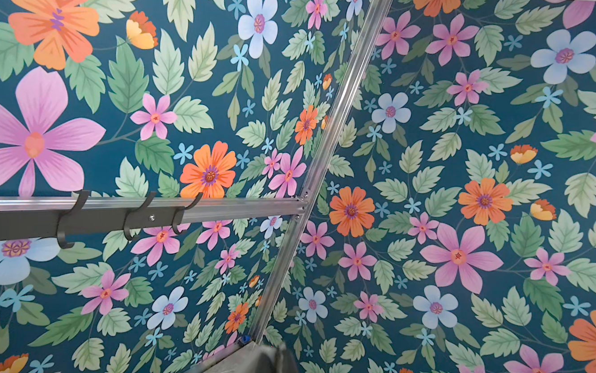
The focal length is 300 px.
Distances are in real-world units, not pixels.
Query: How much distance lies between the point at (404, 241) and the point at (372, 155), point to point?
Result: about 203 mm
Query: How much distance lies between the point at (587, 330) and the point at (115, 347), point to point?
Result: about 819 mm
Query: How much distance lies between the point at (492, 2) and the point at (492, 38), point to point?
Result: about 67 mm
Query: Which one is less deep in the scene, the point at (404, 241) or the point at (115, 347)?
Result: the point at (115, 347)
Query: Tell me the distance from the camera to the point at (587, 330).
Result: about 544 mm
